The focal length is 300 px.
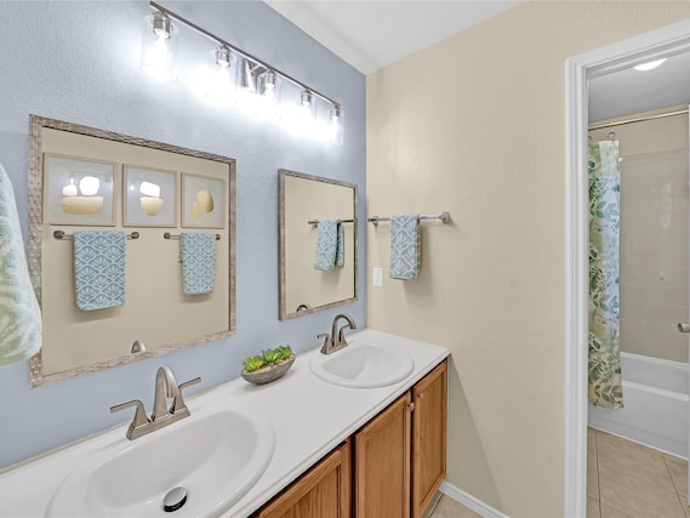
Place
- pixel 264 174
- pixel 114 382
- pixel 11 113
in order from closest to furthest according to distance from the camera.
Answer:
pixel 11 113 → pixel 114 382 → pixel 264 174

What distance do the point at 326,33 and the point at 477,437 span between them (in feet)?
7.28

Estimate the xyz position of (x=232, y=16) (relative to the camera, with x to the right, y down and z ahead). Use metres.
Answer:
(-0.46, -1.00, 1.23)

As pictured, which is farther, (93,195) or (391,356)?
(391,356)

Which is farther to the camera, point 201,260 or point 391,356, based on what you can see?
point 391,356

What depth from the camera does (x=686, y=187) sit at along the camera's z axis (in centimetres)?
217

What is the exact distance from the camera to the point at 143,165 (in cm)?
100

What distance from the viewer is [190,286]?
1.13m

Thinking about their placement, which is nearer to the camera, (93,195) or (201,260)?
(93,195)

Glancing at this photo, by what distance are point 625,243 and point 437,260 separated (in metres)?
2.00

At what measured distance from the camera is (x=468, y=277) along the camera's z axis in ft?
5.01

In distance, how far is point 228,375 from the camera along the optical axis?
1233 mm

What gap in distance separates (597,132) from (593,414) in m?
2.20

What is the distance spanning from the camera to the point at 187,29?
1099mm

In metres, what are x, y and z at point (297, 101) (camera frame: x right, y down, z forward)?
(-0.24, -0.79, 1.49)

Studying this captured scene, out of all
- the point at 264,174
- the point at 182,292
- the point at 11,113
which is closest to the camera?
the point at 11,113

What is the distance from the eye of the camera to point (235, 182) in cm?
124

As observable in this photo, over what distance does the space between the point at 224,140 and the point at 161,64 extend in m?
0.30

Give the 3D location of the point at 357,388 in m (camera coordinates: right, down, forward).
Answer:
(0.05, 0.52, 1.18)

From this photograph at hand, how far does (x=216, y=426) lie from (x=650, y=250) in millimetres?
3235

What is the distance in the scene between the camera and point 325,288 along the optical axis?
5.46 ft

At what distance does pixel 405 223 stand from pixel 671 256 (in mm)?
2281

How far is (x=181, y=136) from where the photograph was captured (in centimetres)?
109
